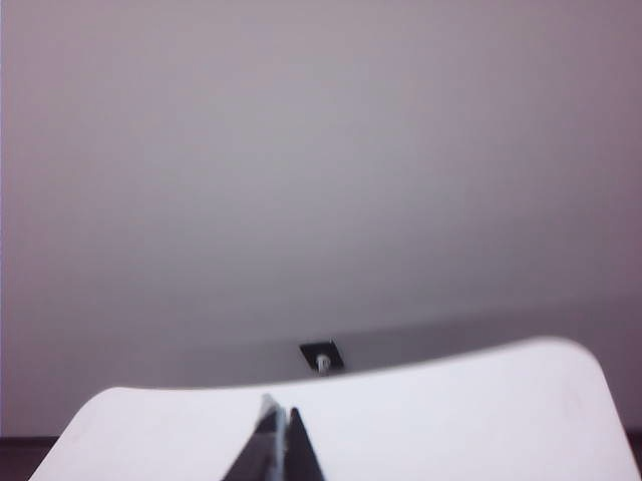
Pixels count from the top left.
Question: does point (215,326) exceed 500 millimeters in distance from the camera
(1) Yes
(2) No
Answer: (1)

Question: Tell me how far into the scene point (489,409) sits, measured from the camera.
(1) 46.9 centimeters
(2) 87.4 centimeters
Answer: (1)

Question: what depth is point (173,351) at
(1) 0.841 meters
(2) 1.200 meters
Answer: (2)

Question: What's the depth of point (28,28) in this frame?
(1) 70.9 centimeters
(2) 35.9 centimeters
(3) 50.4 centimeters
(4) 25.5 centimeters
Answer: (1)

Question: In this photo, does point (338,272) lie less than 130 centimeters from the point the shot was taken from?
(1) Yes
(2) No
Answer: (1)

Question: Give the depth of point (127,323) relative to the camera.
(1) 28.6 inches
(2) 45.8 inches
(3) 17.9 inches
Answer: (2)

